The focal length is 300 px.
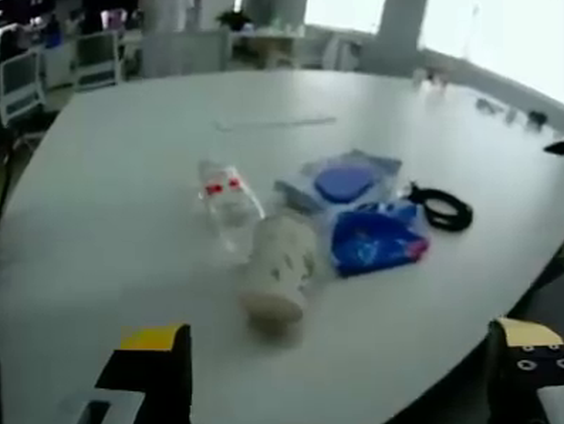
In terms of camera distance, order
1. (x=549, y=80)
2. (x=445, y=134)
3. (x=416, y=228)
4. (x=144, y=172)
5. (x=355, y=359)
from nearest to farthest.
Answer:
1. (x=355, y=359)
2. (x=416, y=228)
3. (x=144, y=172)
4. (x=445, y=134)
5. (x=549, y=80)

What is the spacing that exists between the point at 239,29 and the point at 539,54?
121.19 inches

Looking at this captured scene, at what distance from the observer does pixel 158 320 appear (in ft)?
0.847

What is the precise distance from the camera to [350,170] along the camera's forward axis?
48.5 cm

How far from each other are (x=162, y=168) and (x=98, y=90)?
71.3 cm

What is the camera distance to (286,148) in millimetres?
562

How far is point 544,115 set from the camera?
1.156 meters

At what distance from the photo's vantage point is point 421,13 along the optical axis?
2.306 m

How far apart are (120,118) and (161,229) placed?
1.525ft

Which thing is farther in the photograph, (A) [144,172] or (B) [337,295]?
(A) [144,172]

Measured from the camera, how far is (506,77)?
1.776 m

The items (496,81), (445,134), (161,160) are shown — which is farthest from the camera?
(496,81)

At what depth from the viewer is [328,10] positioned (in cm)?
348.9

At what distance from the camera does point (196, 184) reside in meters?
0.445

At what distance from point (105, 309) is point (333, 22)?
167.38 inches

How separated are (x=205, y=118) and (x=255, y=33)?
2941mm

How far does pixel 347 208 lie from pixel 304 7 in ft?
15.461

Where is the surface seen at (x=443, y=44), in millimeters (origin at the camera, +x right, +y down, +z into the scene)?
(1464, -1577, 2217)

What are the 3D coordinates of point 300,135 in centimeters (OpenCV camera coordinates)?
(3.7, -15.8, 61.7)

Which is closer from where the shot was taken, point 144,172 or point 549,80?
point 144,172

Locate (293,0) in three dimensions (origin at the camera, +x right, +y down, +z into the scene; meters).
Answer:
(0.050, -3.457, 4.112)

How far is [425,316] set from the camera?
0.900 feet

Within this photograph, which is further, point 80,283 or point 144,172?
point 144,172
